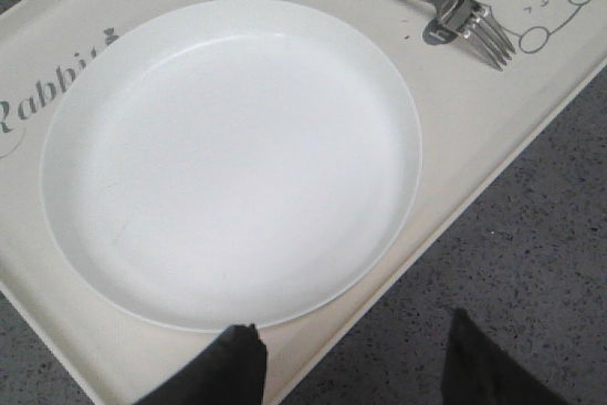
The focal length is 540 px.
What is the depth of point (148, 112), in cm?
29.2
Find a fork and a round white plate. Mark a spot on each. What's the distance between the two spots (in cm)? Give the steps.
Fork: at (470, 19), depth ≈ 30.6 cm
Round white plate: at (232, 155), depth ≈ 28.2 cm
Gap in the image plane ≈ 15.1 cm
Depth gap = 30.6 − 28.2 = 2.4 cm
Distance = √(gap in the image plane² + depth gap²) = √(15.1² + 2.4²) = 15.3 cm
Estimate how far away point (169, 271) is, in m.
0.258
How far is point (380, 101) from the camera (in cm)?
28.5
